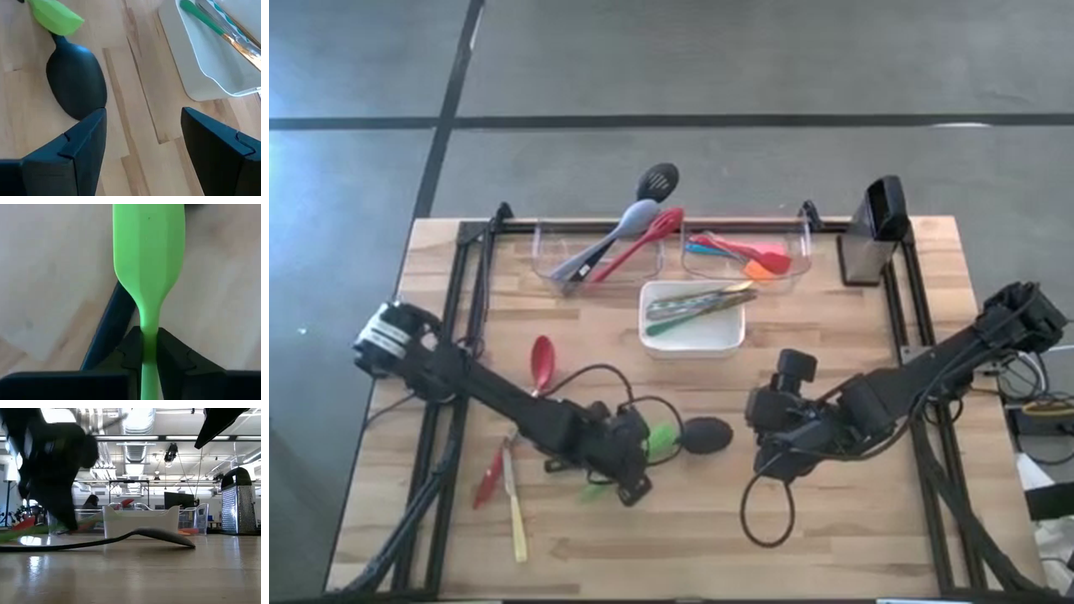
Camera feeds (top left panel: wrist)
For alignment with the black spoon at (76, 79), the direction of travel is left.
